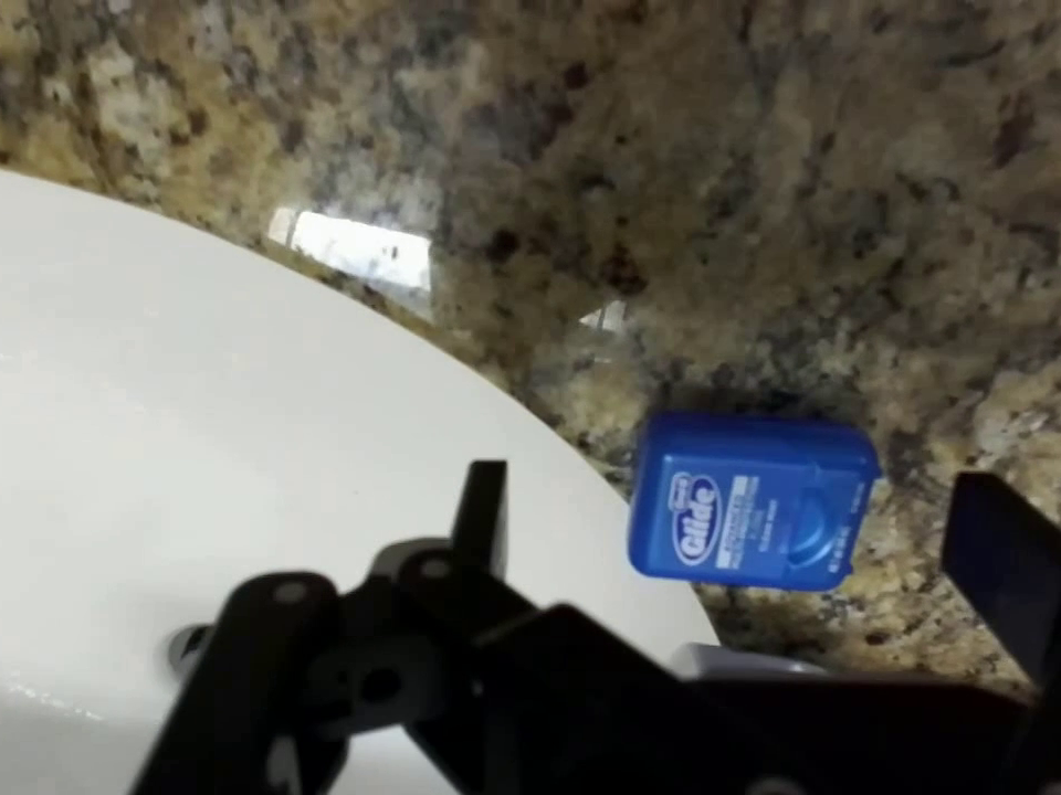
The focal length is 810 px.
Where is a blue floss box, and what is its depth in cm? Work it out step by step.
Position in the image: (757, 502)
Endpoints: (634, 492), (864, 511)
Span in the image = √((864 - 634)² + (511 - 492)²) = 231 px
Physical span ≈ 5.0 cm
Distance from the camera = focal length × physical span / span in the image = 810 × 5.0 / 231 = 17.5 cm
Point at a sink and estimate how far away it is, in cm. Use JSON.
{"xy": [155, 387], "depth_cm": 18.9}
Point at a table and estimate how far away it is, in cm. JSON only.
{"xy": [984, 199], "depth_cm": 16.2}
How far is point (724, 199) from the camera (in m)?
0.162
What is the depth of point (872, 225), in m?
0.165
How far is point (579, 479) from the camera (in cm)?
19.9
